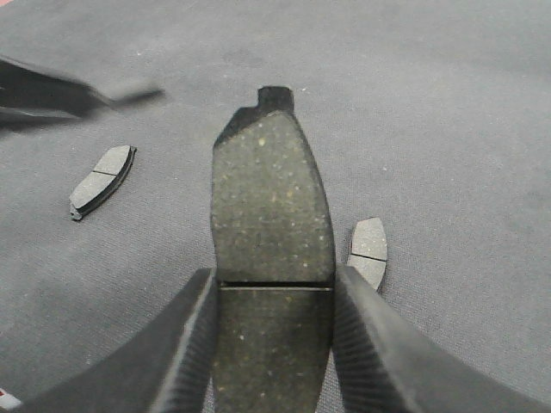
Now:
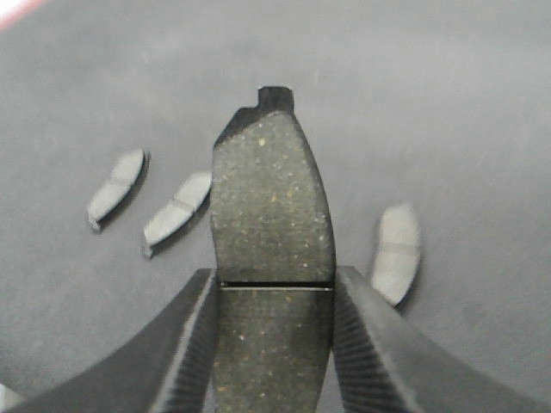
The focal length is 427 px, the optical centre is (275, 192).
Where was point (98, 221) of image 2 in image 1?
[79, 210]
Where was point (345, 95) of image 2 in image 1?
[331, 109]
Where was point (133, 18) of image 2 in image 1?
[129, 15]
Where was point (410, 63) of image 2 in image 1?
[393, 84]
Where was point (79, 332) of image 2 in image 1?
[52, 317]
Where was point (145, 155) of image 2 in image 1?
[132, 150]
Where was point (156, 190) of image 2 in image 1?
[139, 184]
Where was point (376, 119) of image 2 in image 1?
[358, 133]
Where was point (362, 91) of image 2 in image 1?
[347, 106]
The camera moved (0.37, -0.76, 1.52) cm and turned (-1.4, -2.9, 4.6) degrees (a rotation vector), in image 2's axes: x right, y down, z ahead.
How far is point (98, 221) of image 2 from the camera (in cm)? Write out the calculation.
Same point in image 1: (79, 210)
Lens distortion: small
Without the rotation = (79, 210) rotated by (1.4, 2.9, -4.6) degrees = (106, 214)
Disparity in x = 106 - 98 = 8 px, too small to triangulate
Estimated depth ≈ 44.5 cm
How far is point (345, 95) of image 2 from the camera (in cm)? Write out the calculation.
Same point in image 1: (331, 109)
Lens distortion: small
Without the rotation = (331, 109) rotated by (1.4, 2.9, -4.6) degrees = (346, 92)
Disparity in y = 92 - 95 = -3 px, too small to triangulate
Estimated depth ≈ 52.6 cm
